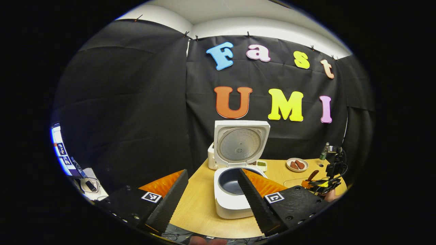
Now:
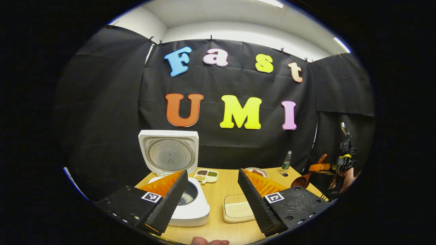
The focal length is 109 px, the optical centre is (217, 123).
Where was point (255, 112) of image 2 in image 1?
[298, 105]
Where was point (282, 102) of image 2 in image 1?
[320, 97]
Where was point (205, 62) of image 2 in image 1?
[249, 57]
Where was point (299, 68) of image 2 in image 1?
[329, 65]
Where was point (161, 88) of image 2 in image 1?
[208, 82]
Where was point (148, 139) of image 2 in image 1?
[223, 129]
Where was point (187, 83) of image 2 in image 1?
[234, 77]
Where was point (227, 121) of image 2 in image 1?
[274, 113]
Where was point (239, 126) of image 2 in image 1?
[285, 118]
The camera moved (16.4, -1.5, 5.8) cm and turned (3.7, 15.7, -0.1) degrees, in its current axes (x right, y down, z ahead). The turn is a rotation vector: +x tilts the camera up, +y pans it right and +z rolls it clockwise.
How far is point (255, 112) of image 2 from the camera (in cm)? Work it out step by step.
Same point in image 1: (298, 105)
Lens distortion: too large to triangulate
Depth by eye ≈ 85.4 cm
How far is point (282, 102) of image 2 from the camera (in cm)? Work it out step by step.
Same point in image 1: (320, 97)
Lens distortion: too large to triangulate
Depth by eye ≈ 81.9 cm
